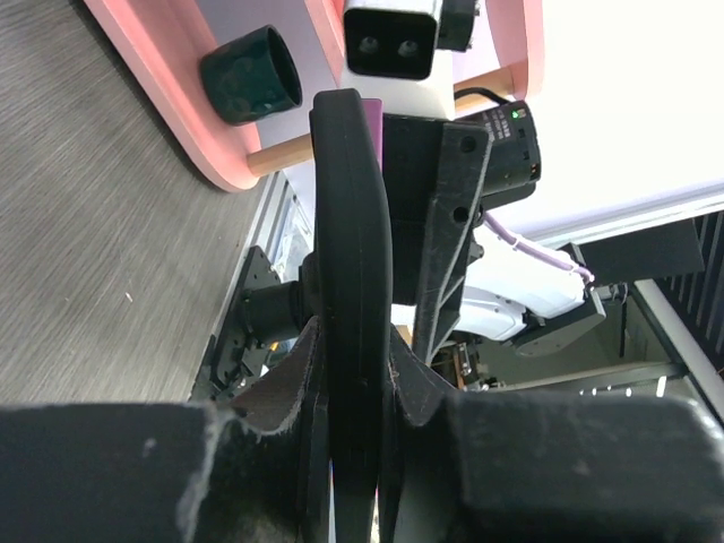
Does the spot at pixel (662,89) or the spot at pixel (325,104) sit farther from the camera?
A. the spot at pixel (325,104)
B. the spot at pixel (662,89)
B.
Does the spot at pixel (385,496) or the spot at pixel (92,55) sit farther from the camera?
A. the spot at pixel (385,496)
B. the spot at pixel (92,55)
B.
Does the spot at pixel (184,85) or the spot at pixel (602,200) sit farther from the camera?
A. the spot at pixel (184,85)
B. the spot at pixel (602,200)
B.
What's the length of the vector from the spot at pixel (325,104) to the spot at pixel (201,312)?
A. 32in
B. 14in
B.
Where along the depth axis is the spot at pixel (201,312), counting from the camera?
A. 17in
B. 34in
A.
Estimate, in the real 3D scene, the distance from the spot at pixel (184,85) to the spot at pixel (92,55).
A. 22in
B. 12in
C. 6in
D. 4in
D.
